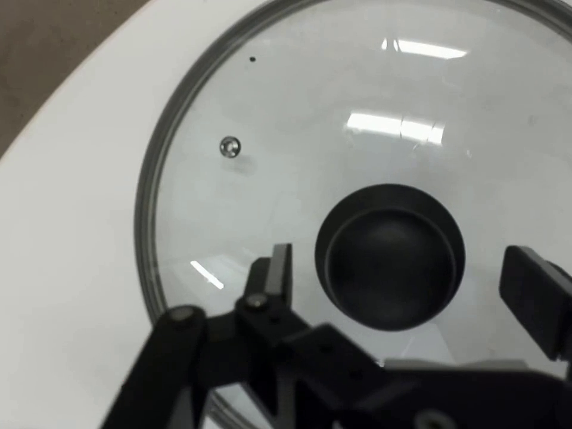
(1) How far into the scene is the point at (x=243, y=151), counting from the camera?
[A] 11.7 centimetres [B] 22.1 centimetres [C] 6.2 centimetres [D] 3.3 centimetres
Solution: [B] 22.1 centimetres
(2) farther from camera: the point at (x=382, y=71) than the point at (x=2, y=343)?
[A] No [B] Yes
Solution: [A] No
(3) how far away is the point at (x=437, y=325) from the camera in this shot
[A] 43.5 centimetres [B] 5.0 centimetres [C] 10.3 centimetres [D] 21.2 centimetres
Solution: [D] 21.2 centimetres
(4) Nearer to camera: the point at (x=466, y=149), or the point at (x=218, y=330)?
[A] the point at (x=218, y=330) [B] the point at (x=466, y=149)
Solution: [A] the point at (x=218, y=330)
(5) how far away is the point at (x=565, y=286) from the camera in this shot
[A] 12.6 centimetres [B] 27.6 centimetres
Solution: [A] 12.6 centimetres
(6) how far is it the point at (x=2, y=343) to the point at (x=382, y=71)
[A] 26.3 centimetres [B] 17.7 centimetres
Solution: [A] 26.3 centimetres
